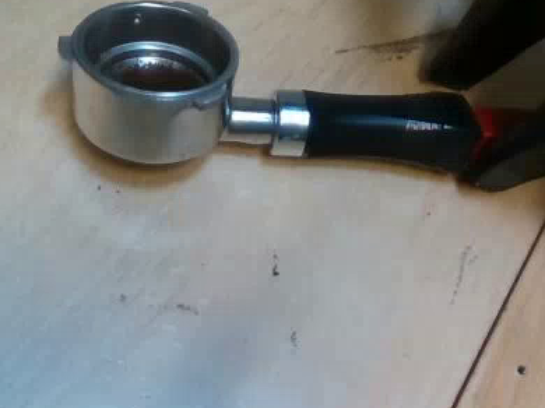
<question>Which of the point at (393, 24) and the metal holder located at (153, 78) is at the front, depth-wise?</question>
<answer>the metal holder located at (153, 78)</answer>
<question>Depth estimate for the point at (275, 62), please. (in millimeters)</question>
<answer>approximately 366mm</answer>
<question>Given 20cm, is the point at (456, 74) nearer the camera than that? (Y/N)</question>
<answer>N</answer>
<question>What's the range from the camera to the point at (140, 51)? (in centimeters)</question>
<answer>approximately 31.3cm</answer>
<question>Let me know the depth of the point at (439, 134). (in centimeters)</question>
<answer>approximately 33.8cm</answer>
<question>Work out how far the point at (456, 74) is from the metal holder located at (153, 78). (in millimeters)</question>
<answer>approximately 138mm</answer>
